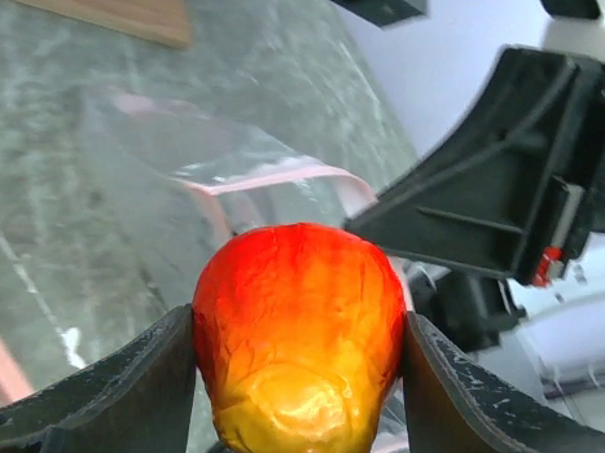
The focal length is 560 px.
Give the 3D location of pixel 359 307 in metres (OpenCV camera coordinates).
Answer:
(0.013, 0.018, 0.126)

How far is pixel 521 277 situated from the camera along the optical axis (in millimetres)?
253

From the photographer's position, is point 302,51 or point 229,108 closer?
point 229,108

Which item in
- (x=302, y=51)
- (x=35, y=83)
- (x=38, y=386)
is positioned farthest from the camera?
(x=302, y=51)

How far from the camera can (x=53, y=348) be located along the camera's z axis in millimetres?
385

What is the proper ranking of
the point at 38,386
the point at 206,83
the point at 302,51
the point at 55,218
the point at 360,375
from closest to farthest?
1. the point at 360,375
2. the point at 38,386
3. the point at 55,218
4. the point at 206,83
5. the point at 302,51

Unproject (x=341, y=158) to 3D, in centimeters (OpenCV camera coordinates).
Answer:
(4.9, -8.4, 70.2)

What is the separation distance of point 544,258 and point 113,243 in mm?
326

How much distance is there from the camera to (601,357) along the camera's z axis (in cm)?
81.6

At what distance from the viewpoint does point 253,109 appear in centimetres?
62.4

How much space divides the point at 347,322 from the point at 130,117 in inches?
16.93

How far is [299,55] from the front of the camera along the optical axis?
0.730 metres

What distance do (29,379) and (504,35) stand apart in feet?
2.221

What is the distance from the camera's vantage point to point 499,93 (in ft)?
0.823

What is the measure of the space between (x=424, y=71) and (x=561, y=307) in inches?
16.81

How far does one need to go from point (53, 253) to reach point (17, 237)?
2.6cm

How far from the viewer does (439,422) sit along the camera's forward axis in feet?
0.295

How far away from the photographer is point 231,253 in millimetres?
139

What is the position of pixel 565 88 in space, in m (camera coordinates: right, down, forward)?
(0.109, -0.057, 0.228)

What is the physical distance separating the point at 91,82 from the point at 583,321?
29.06 inches

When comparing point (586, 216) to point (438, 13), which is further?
point (438, 13)

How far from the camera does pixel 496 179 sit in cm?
24.3

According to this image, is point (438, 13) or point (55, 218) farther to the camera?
point (438, 13)
